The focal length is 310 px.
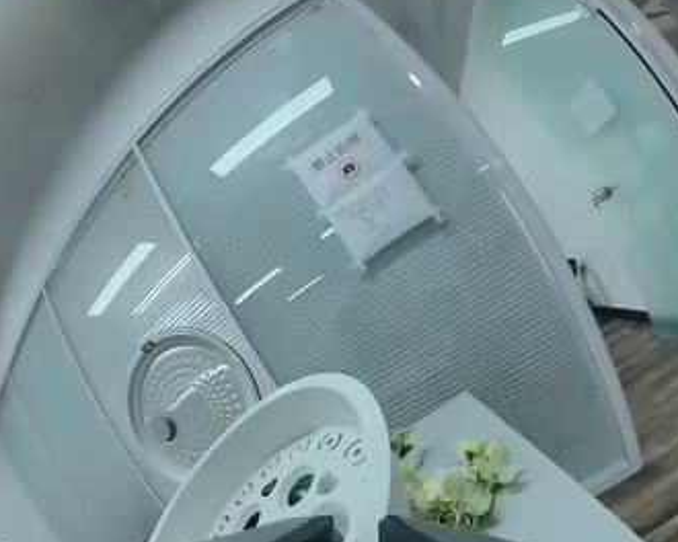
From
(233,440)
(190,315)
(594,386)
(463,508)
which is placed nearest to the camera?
(233,440)

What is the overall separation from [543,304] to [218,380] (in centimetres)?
102.2

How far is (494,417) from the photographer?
1.768 ft

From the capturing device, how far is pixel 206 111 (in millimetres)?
1320

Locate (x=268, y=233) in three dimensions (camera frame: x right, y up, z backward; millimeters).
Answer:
(-265, 148, -1196)

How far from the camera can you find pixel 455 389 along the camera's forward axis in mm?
987

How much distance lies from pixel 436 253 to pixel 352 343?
0.431m

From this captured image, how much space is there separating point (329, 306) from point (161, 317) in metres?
0.796

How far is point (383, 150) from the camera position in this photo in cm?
110.0

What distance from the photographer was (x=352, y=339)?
1090 mm

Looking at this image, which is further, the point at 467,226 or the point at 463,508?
the point at 467,226

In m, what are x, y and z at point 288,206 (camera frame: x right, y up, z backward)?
(-0.185, 0.242, -1.183)

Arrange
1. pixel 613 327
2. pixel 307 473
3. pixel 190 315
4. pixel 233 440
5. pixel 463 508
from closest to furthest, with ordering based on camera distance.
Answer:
pixel 307 473, pixel 233 440, pixel 463 508, pixel 190 315, pixel 613 327

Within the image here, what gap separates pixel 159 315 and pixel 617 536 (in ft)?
5.217

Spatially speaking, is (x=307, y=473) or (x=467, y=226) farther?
(x=467, y=226)

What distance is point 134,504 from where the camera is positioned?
135.1 cm

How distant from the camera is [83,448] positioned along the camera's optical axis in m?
1.479

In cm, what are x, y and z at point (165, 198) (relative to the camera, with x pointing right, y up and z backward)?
(-76.0, 35.3, -133.6)

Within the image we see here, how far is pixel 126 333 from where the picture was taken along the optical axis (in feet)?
4.498

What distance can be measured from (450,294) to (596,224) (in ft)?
5.425

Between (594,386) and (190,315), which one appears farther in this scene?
(190,315)

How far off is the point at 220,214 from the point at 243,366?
0.962m

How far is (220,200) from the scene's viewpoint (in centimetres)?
126.0
